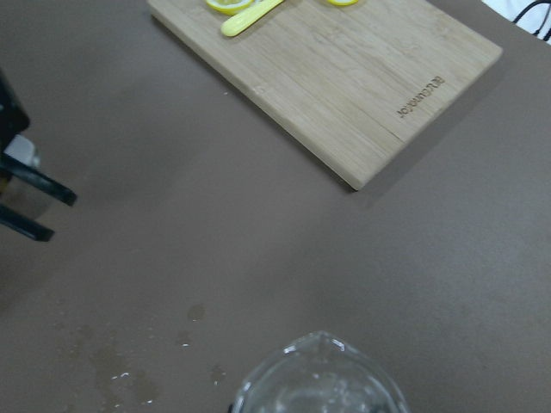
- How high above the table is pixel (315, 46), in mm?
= 18
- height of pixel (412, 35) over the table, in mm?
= 18
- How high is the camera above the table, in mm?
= 343
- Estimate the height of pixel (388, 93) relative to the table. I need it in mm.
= 19
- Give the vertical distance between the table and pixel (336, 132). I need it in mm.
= 18
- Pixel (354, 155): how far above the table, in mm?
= 18
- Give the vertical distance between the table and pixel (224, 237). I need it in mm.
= 0
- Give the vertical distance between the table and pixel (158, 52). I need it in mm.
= 0
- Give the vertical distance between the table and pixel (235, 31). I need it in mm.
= 24
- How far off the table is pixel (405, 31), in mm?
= 18
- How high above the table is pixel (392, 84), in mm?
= 19
